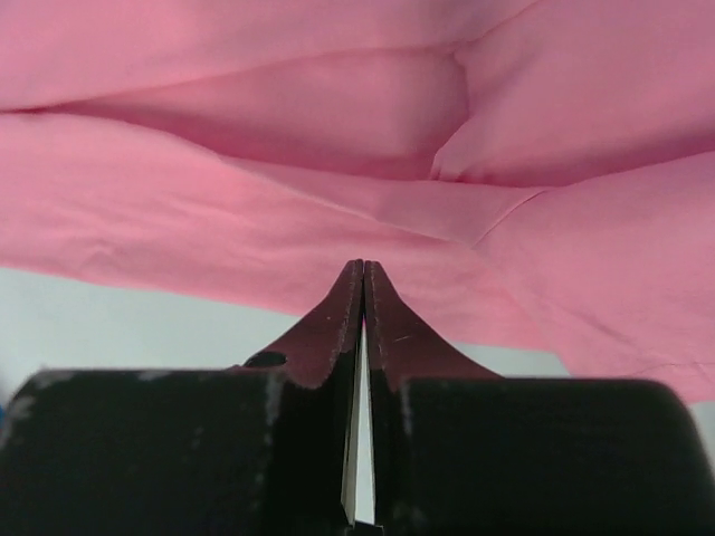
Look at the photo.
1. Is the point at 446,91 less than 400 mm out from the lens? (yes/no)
Yes
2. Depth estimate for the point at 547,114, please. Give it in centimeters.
Around 14.7 cm.
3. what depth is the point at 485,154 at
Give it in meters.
I'd estimate 0.158 m.
